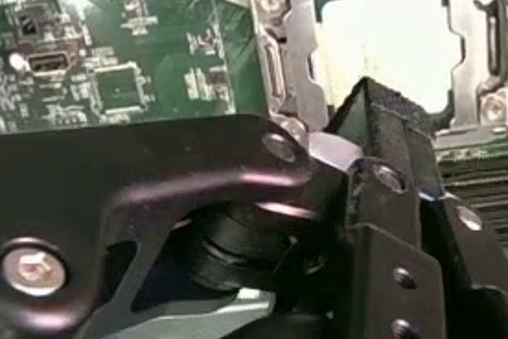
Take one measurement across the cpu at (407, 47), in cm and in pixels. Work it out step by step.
True size ~ 4.8 cm
Edge pixels: (316, 41), (461, 51)
Size in pixels = sqrt((461 - 316)**2 + (51 - 41)**2) = 145 px
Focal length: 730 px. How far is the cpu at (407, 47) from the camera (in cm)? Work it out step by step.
Depth = focal length * true size / size in pixels = 730 * 4.8 / 145 = 24.2 cm
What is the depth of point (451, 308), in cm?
11.3
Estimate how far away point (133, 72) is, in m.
0.252
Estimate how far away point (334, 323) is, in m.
0.090
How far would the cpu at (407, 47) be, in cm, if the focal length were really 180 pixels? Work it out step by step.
Depth = focal length * true size / size in pixels = 180 * 4.8 / 145 = 6.0 cm
